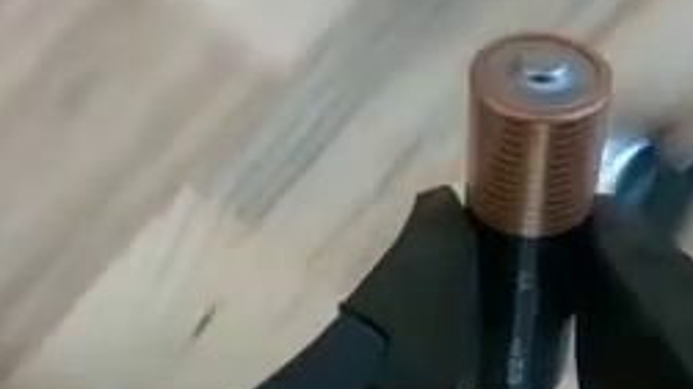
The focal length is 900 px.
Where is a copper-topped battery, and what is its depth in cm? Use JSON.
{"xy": [539, 78], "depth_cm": 8.7}
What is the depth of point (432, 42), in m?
0.159
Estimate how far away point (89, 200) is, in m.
0.168
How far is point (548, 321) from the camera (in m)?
0.097
